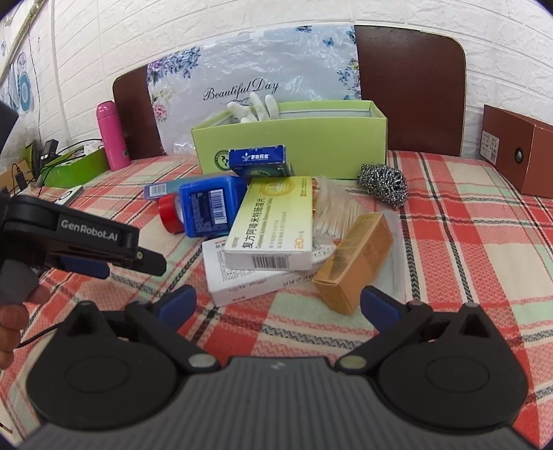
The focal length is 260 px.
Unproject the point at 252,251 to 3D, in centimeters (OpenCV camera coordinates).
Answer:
(-1.9, 1.9, 18.5)

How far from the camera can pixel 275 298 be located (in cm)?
19.4

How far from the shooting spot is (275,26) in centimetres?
39.4

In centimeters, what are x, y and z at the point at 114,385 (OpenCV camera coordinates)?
(-3.6, 3.6, 4.0)

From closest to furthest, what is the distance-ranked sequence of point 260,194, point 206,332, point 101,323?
point 101,323 → point 206,332 → point 260,194

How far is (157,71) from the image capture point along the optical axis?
1.584 ft

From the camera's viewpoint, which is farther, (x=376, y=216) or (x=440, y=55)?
(x=440, y=55)

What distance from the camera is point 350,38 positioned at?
0.355 m

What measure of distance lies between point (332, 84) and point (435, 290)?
39.3 centimetres

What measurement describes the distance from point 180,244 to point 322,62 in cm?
39.0

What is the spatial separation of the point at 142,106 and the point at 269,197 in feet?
1.758

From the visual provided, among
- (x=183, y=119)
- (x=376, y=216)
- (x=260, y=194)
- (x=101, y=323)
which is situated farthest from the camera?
(x=183, y=119)

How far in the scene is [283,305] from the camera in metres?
0.187

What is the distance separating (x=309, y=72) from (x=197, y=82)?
24.3 centimetres

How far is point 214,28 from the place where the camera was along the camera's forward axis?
0.420 meters

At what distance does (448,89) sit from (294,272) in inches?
17.25

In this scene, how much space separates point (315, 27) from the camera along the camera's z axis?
14.23 inches

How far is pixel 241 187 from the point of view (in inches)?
9.69

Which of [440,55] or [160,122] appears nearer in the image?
[440,55]

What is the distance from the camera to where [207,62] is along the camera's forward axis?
44.7 cm

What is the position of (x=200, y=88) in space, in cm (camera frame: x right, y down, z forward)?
(-16.8, -29.6, 48.3)

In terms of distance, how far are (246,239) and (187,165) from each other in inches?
13.50

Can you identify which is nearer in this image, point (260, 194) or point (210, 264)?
point (210, 264)
